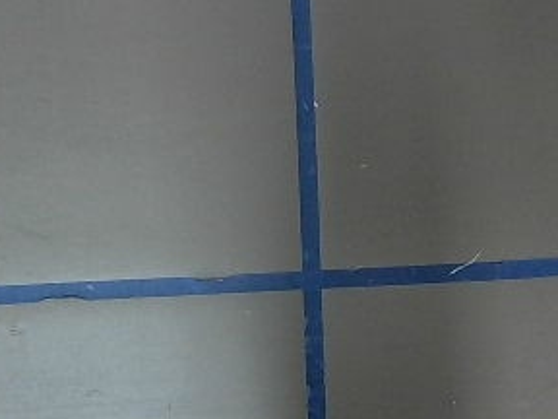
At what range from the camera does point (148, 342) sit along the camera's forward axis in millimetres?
473

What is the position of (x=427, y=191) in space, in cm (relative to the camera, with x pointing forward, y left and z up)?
(47.8, -7.8, 1.0)

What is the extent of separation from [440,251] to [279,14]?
150mm

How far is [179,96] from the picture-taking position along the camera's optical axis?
470 mm

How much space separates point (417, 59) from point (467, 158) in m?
0.058

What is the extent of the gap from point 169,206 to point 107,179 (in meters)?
0.036

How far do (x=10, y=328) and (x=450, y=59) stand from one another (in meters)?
0.272

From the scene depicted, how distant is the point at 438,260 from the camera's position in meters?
0.479

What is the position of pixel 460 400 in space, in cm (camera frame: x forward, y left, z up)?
(48.2, -9.7, -10.2)

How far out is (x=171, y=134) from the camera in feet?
1.543

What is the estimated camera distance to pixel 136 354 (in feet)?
1.552

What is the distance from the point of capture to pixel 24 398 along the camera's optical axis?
0.471 m

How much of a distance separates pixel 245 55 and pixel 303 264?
0.114m

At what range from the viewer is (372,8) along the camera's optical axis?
47.4 cm

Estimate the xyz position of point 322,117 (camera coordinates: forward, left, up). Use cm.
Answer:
(47.4, -2.3, 4.8)

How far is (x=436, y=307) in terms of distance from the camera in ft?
1.574

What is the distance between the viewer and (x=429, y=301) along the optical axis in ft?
1.574

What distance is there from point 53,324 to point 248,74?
0.168 meters
